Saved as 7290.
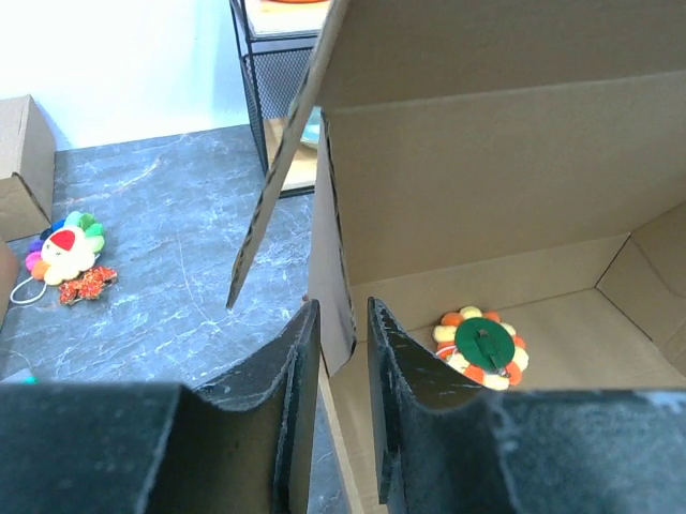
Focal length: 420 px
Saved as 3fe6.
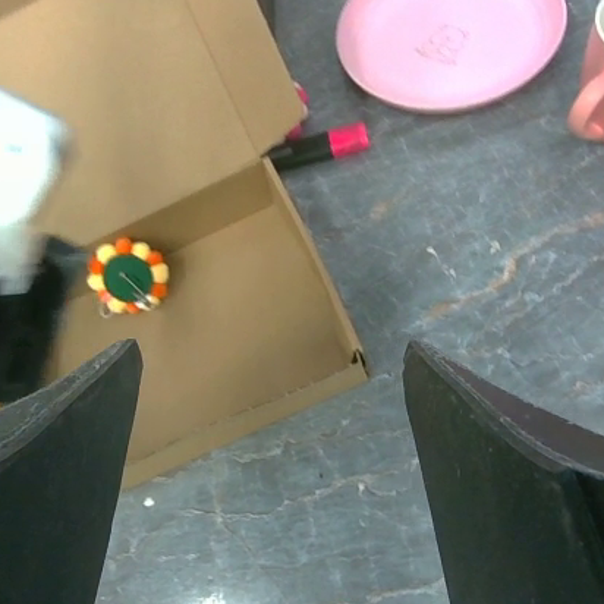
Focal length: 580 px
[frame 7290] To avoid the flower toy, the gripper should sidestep left.
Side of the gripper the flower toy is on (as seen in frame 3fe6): left
